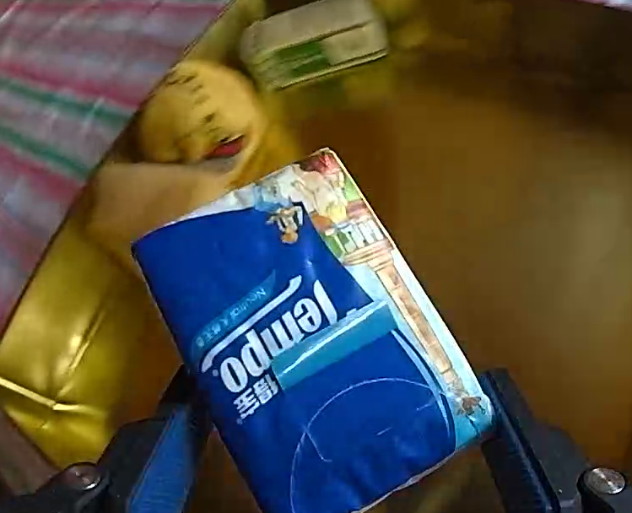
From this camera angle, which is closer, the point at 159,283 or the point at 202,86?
the point at 159,283

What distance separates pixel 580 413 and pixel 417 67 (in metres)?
0.200

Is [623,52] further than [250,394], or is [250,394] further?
[623,52]

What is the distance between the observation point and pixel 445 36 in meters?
0.262

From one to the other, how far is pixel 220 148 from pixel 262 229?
138mm

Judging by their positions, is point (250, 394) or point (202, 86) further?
point (202, 86)

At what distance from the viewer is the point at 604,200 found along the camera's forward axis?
20.8 cm

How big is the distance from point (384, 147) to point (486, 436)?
0.186m

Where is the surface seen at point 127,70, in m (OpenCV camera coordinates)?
(-0.147, -0.143, 0.366)

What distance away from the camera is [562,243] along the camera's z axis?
0.207 meters

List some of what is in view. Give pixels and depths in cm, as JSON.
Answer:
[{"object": "open gold box", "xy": [558, 239], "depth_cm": 20.8}, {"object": "blue Tempo tissue pack", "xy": [321, 348], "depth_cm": 9.4}]

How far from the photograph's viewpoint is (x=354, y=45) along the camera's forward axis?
0.858ft

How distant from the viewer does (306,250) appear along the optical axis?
101 mm

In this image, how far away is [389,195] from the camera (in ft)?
0.797

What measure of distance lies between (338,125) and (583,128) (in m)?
0.128

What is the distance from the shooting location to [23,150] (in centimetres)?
36.5

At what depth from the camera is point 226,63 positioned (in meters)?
0.282

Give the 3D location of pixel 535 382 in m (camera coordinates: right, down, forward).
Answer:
(0.085, 0.050, 0.185)
